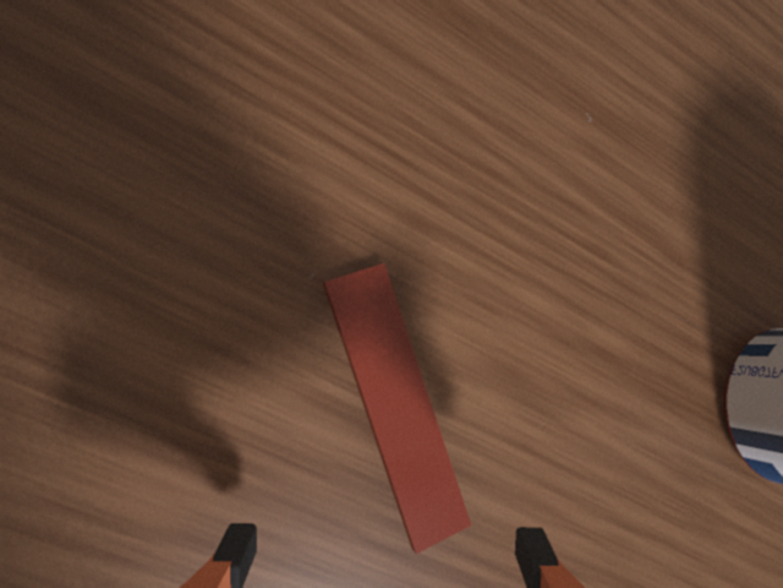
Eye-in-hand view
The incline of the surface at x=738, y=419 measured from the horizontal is 90 deg.
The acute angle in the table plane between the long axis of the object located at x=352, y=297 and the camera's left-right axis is 71 deg.
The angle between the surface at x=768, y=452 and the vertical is 0 deg.
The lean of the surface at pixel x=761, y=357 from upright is 0 deg.
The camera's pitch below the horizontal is 72 deg.
